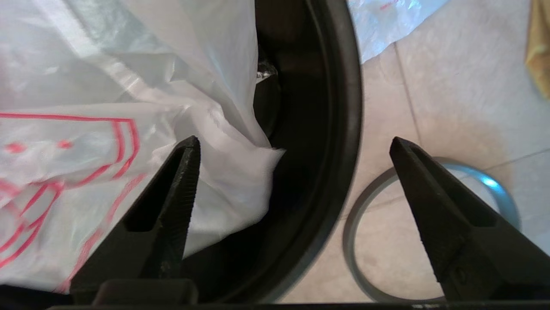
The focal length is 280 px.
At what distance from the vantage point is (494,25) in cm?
34.4

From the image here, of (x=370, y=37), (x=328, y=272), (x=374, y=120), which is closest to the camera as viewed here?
(x=370, y=37)

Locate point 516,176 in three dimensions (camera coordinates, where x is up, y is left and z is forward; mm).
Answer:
(-30, -345, 394)

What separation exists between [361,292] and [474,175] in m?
0.247

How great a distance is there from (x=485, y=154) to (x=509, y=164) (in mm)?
40

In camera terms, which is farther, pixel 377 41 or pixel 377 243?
pixel 377 243

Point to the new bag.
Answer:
(129, 129)

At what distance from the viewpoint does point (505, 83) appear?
0.362 meters

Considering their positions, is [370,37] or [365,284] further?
[365,284]

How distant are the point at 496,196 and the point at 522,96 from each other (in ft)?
0.463

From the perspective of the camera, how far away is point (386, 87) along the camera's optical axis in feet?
1.202

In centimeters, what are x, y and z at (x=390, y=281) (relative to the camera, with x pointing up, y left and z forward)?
(-20.1, -18.3, 44.0)

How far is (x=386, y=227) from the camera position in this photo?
0.417 metres

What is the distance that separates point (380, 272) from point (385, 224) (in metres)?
0.084

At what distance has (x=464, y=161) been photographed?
0.390 m

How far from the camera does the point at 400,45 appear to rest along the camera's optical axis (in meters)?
0.353

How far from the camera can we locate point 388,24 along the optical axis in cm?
30.4

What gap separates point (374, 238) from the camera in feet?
1.380
